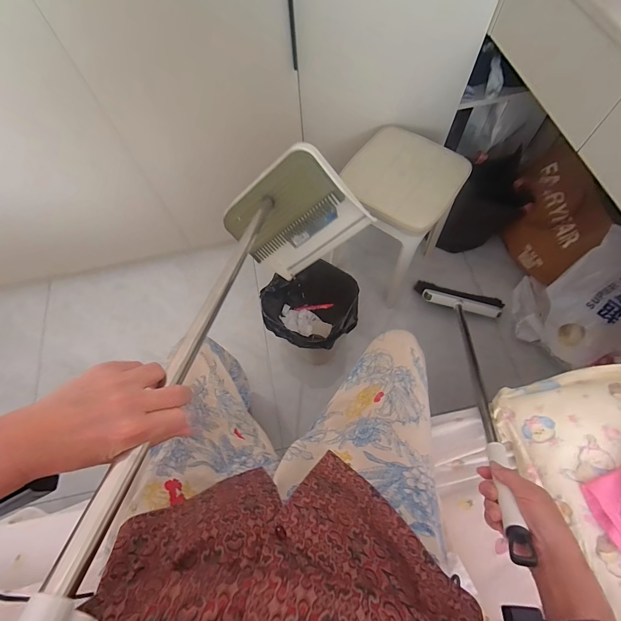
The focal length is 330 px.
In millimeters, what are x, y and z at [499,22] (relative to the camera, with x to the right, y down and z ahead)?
(422, -645, 742)

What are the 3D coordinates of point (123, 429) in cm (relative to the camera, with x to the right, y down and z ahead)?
(-15.0, 9.6, 26.7)

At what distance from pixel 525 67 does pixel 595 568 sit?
0.900 metres

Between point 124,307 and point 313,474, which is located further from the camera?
point 124,307

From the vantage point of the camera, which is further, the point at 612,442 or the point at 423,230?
the point at 423,230

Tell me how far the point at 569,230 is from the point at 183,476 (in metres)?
1.206

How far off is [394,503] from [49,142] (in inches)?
61.66

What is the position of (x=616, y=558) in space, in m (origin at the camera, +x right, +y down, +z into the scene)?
(0.406, 0.329, 0.440)

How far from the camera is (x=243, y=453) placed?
51.9 cm

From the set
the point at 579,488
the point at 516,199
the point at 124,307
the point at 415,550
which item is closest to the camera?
the point at 415,550

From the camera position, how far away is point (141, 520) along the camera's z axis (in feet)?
1.317

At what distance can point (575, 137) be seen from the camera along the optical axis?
63.2cm

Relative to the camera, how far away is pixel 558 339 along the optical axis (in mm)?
1008

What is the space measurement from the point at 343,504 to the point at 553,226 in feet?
3.574

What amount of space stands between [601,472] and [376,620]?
438 mm

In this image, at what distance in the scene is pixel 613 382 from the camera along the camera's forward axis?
53.0 cm

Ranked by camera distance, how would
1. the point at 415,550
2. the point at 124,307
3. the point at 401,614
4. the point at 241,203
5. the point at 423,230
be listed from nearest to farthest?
the point at 401,614, the point at 415,550, the point at 241,203, the point at 423,230, the point at 124,307

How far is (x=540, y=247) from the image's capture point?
42.63 inches

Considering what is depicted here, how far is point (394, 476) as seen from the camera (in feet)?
1.466

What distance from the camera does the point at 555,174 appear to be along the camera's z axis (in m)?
1.057

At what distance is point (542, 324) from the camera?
103.7cm

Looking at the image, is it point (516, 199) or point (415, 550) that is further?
point (516, 199)

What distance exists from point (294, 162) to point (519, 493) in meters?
0.631
